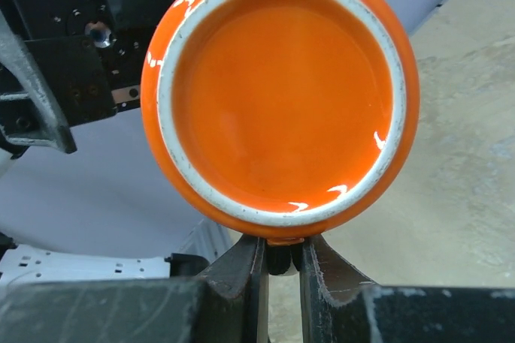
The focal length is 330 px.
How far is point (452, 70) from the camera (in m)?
0.559
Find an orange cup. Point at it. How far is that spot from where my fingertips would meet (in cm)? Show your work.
Where the fingertips would meet: at (284, 242), depth ≈ 14.8 cm
Orange cup: at (281, 90), depth ≈ 10.2 cm
Ahead = object depth − fingertip depth = 10.2 − 14.8 = -4.6 cm
Right of the fingertips ≈ 0.0 cm
Down from the fingertips ≈ -5.6 cm
Straight-line distance = √(ahead² + right² + down²) = √((-4.6)² + 0.0² + (-5.6)²) = 7.2 cm
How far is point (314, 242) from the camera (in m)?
0.108
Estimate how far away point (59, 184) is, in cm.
62.6
